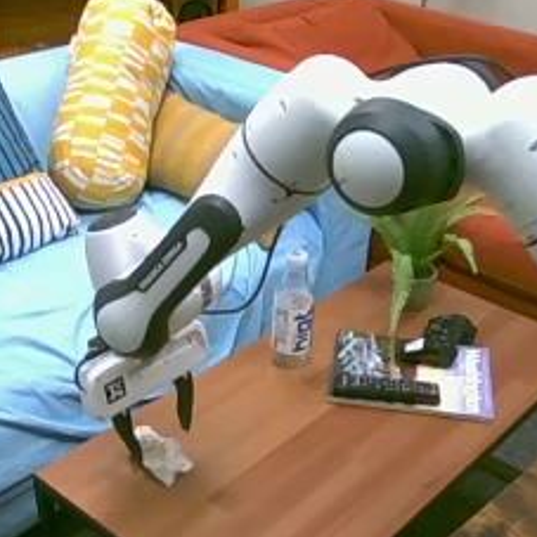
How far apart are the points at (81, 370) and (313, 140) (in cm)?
46.5
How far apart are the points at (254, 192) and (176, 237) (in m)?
0.098
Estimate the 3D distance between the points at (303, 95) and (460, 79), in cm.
14.3
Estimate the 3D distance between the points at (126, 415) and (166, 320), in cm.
25.9
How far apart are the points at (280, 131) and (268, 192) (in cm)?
6.6
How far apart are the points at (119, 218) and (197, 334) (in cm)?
22.2
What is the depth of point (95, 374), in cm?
121.1
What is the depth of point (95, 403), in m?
1.224
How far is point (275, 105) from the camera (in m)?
0.915
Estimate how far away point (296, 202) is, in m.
0.964
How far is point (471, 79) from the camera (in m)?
0.854
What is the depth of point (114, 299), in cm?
106.3
